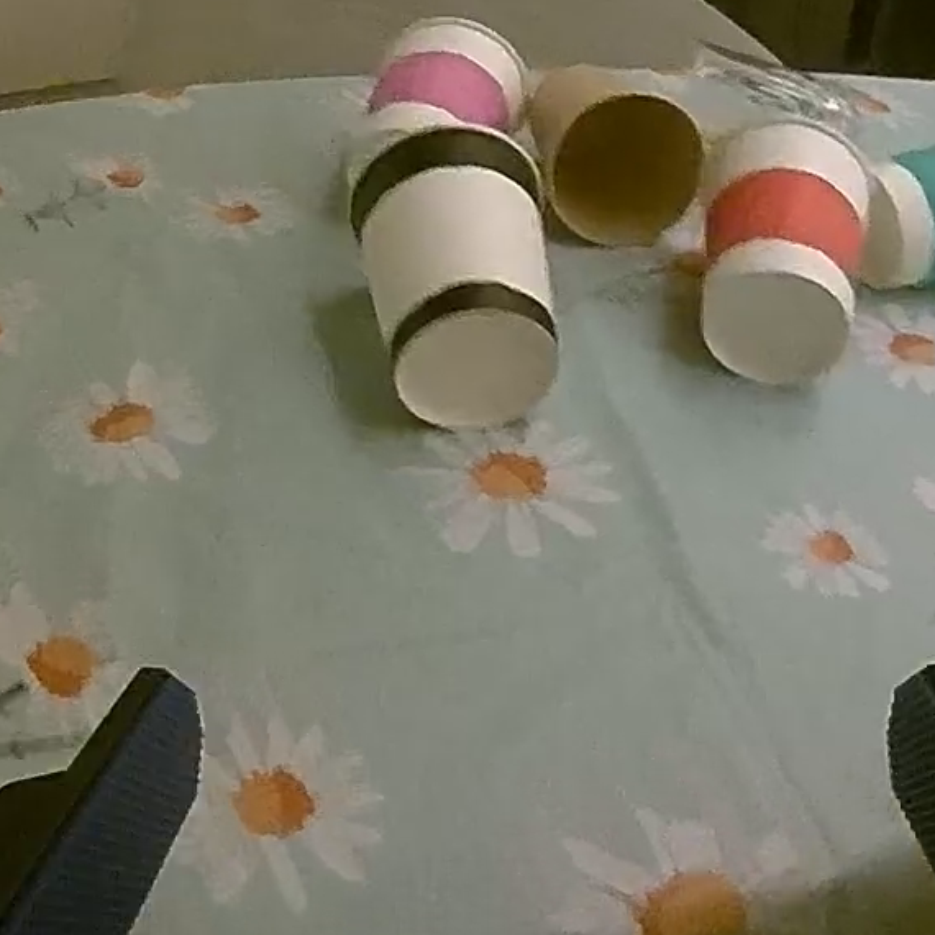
Can you tell me if the black-banded cup @ column 455, row 274 is narrow enough for a gripper that opens to 2.9 centimetres?
a. Yes b. No
Answer: b
To bring the pink cup @ column 448, row 86 over to the black-banded cup @ column 455, row 274, does the robot need to move it down or up in the image?
a. up b. down
Answer: b
From the camera's view, does the brown cup @ column 624, row 163 sit to the right or to the left of the black-banded cup @ column 455, row 274?
a. right b. left
Answer: a
Moving the brown cup @ column 624, row 163 horizontally to reach the red cup @ column 779, row 255: right or left?
a. right b. left
Answer: a
